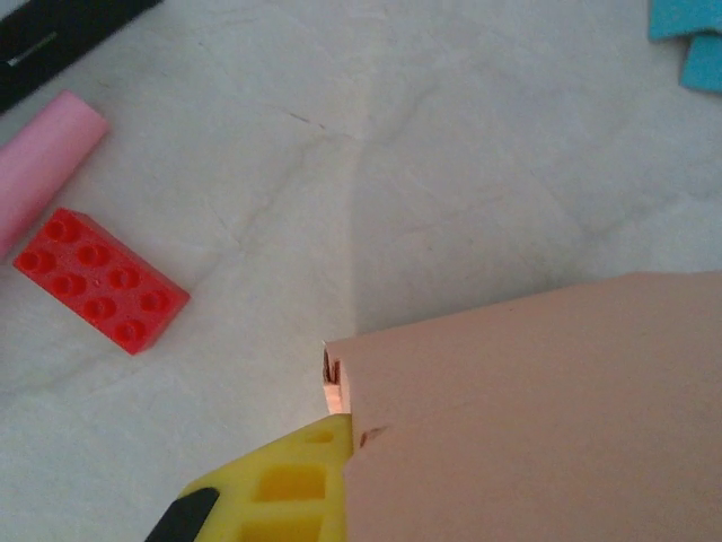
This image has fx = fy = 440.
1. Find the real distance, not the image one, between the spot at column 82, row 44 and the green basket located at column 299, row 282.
I can't find the green basket in this picture.
2. Say how far the pink tube located at column 45, row 158 is from the spot at column 380, row 293.
about 15.6 cm
3. Find the red brick. Give the pixel, then the depth in centimetres.
column 103, row 280, 18.6 cm
